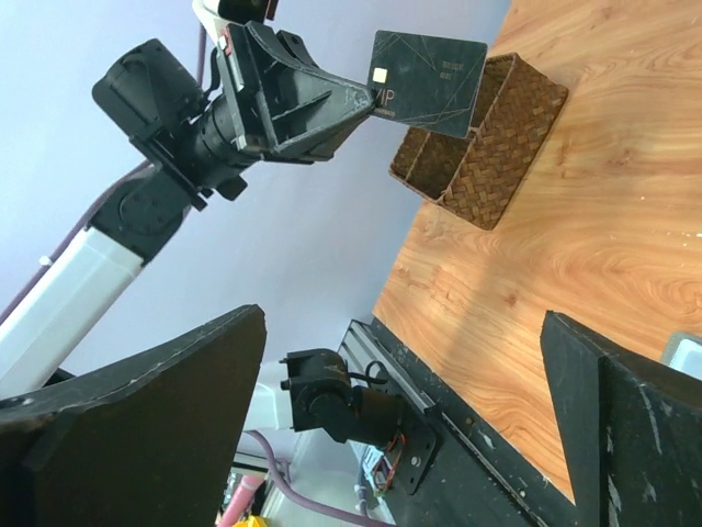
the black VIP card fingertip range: 20.0 centimeters.
